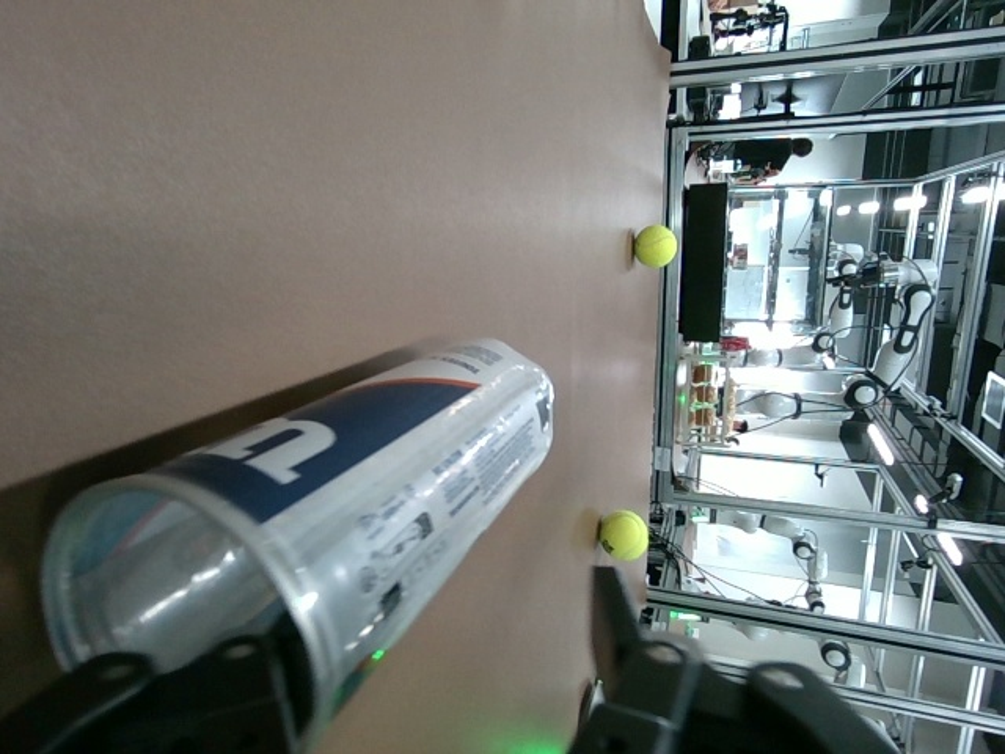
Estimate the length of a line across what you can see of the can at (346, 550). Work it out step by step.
Physical size ≈ 15.3 cm
Opposite edges: (61, 663), (525, 480)
Apparent size = √((525 - 61)² + (663 - 480)²) = 499 px
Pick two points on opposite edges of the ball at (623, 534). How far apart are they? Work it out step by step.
Physical size ≈ 6.5 cm
Opposite edges: (623, 511), (623, 560)
Apparent size = 560 - 511 = 49 px
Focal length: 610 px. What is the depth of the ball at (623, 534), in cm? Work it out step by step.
Distance = focal length × physical size / apparent size = 610 × 6.5 / 49 = 80.9 cm
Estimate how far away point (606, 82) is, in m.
0.704
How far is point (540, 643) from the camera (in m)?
0.580
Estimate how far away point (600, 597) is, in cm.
14.4
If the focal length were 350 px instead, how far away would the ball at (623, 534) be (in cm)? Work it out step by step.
Distance = focal length × physical size / apparent size = 350 × 6.5 / 49 = 46.4 cm
